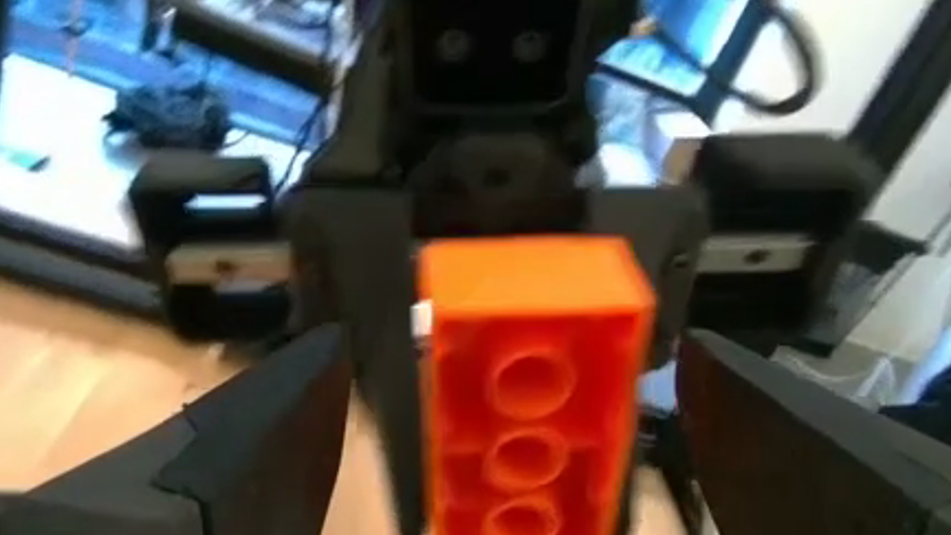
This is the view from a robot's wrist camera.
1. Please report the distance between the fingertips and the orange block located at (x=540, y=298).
0.011 metres.
